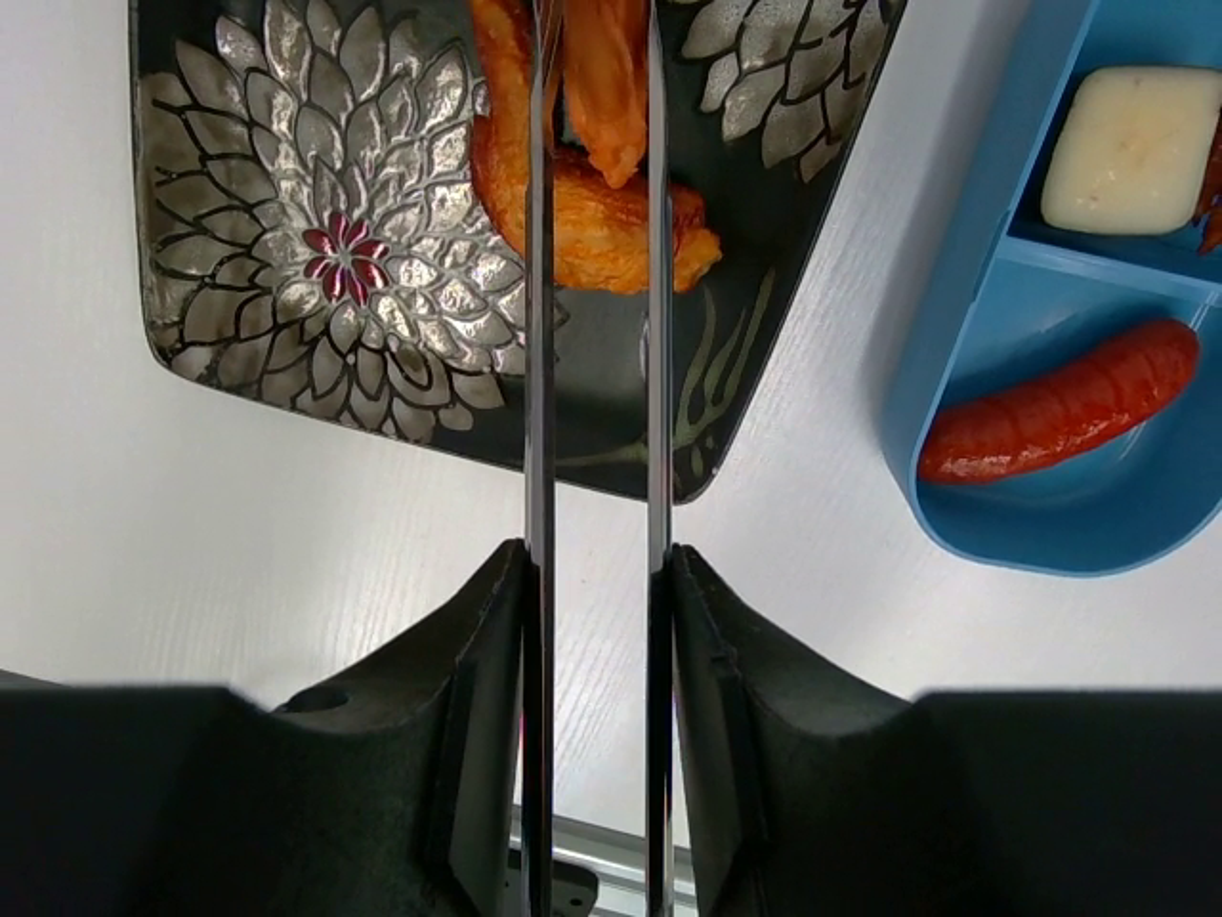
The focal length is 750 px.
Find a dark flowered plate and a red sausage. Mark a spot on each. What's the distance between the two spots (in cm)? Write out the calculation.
Dark flowered plate: at (329, 272), depth ~ 23.9 cm
Red sausage: at (1075, 409), depth ~ 23.2 cm
Offset across the image ~ 24.1 cm
Depth offset = 23.9 - 23.2 = 0.7 cm
Distance = sqrt(offset across the image**2 + depth offset**2) = sqrt(24.1**2 + 0.7**2) = 24.1 cm
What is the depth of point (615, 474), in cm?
25.6
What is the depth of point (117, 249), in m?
0.249
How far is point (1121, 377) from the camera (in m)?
0.229
